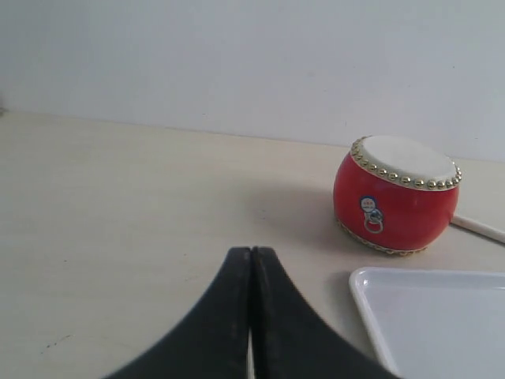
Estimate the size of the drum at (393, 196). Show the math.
Physical size ≈ 15.2 cm
Edge pixels: (375, 249), (414, 141)
Apparent size = √((414 - 375)² + (249 - 141)²) = 115 px
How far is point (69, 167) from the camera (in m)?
0.571
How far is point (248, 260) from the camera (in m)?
0.104
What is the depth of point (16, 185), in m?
0.513
